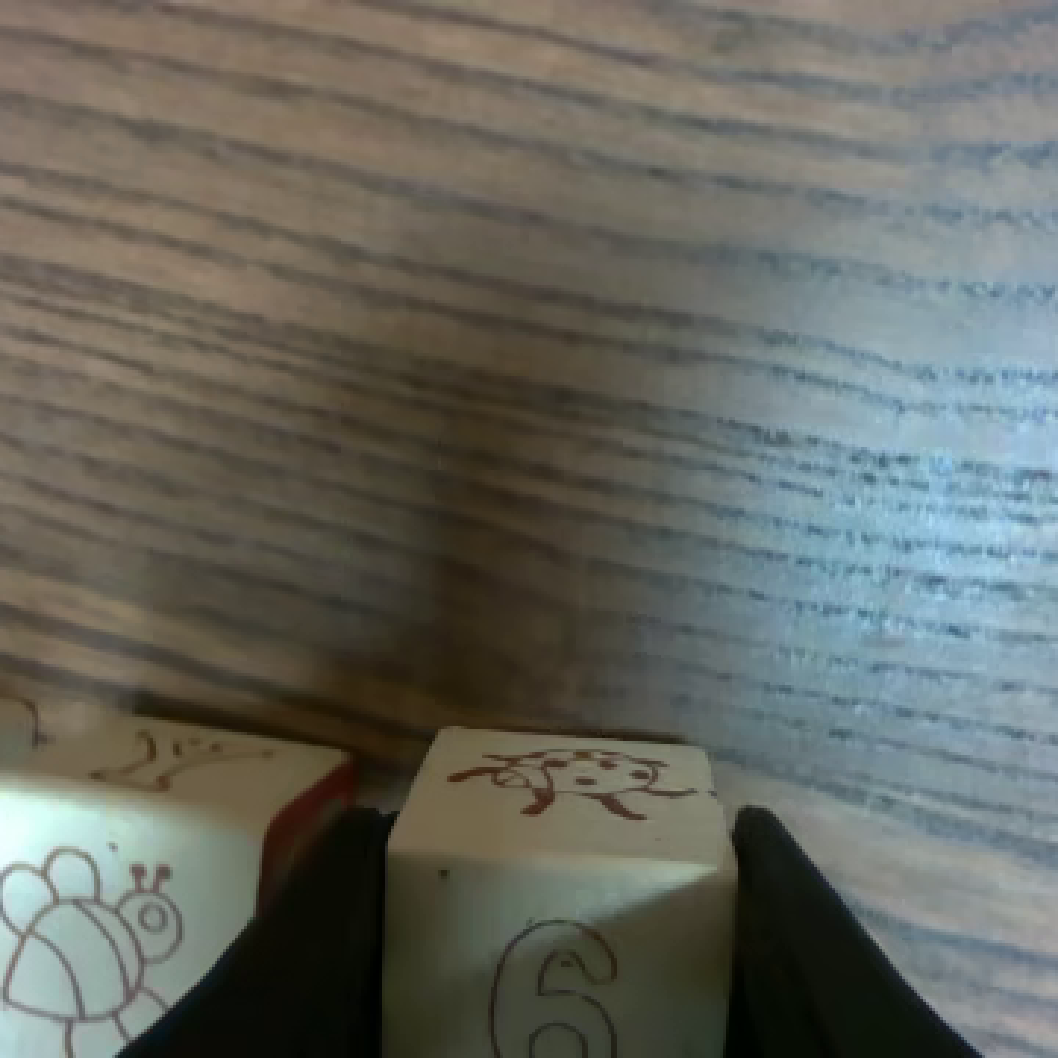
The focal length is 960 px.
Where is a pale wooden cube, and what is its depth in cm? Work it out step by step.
Location: (559, 853)
Opposite edges: (386, 893), (733, 893)
Apparent size = 733 - 386 = 347 px
Physical size: about 2.9 cm
Distance from the camera = focal length * physical size / apparent size = 960 * 2.9 / 347 = 8.0 cm
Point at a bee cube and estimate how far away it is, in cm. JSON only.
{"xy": [148, 824], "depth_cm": 9.1}
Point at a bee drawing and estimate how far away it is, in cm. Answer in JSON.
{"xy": [95, 941], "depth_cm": 9.2}
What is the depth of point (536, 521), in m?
0.117
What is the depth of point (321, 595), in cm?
12.0
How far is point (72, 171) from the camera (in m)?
0.123
